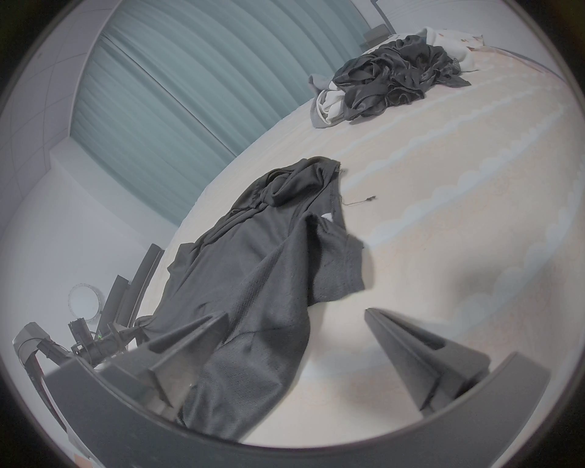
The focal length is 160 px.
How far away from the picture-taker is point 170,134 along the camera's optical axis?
3.976 ft

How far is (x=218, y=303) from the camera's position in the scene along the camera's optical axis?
17.5 cm

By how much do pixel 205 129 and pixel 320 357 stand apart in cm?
180.0

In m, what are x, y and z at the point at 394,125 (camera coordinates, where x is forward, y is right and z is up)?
(0.170, 0.145, 0.154)

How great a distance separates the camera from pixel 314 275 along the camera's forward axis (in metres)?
0.123

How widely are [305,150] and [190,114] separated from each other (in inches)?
62.86

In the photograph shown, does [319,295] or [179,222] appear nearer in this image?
[319,295]

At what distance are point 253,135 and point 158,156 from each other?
1180 mm

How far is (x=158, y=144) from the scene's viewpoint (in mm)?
1266

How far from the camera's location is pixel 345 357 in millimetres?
77

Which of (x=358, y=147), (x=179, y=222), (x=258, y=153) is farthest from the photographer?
(x=179, y=222)

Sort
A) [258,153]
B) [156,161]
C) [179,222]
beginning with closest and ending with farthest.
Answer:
1. [258,153]
2. [156,161]
3. [179,222]

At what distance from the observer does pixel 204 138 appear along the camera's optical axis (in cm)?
130.3

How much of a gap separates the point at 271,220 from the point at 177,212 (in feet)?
8.168

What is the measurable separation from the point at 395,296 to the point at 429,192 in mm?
87

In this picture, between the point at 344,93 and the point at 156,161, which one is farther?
the point at 156,161

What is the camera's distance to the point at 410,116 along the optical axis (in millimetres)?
158

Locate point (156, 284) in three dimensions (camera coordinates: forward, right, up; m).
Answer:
(0.559, -0.610, -0.224)

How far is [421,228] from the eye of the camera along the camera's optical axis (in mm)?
90

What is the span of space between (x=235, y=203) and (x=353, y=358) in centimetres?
27.0

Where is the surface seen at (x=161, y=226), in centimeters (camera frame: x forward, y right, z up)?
(202.3, -201.7, 12.6)

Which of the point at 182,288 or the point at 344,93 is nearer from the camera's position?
the point at 344,93

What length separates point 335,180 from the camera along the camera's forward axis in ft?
0.570
